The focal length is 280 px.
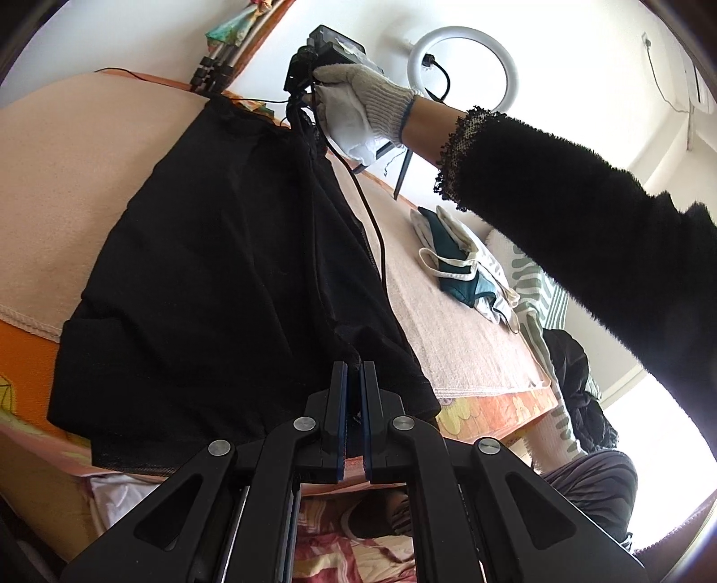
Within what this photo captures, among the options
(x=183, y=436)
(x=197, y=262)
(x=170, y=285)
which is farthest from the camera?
(x=197, y=262)

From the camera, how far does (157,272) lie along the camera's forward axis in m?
0.107

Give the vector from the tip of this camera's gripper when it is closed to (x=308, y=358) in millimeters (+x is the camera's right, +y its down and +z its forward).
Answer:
(-24, -2, 6)

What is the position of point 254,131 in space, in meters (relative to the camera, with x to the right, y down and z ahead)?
(-0.131, -0.214, 0.295)

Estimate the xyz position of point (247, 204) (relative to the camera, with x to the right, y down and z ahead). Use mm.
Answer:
(-87, -73, 202)

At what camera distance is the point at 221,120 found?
0.896ft

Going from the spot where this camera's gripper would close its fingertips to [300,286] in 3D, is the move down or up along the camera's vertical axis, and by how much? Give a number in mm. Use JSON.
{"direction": "up", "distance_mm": 40}

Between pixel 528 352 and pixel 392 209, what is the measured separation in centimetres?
40.1

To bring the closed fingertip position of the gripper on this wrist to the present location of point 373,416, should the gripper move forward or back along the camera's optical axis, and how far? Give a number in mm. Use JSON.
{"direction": "back", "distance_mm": 53}

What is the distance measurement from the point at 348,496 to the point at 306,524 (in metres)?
0.104

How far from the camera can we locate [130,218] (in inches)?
4.34

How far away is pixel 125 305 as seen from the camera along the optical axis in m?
0.083

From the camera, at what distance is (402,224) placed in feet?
1.522

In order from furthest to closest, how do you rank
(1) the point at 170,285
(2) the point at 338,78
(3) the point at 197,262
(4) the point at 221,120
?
(4) the point at 221,120 → (2) the point at 338,78 → (3) the point at 197,262 → (1) the point at 170,285

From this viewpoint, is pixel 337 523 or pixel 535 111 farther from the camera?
pixel 535 111

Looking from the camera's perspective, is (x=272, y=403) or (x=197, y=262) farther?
(x=197, y=262)

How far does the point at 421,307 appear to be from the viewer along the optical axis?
0.291m

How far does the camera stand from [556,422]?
18.83 inches

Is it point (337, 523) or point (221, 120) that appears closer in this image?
point (221, 120)

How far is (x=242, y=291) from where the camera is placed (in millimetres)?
138

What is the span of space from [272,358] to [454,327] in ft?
0.812

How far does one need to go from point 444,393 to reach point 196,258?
0.704 ft

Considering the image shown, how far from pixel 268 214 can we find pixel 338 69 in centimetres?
17.0

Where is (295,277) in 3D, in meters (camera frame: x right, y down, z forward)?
(-0.039, -0.011, 0.176)

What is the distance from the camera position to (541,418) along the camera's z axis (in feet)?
1.623

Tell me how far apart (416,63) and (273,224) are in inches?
19.01

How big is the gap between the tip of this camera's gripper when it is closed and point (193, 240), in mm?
116
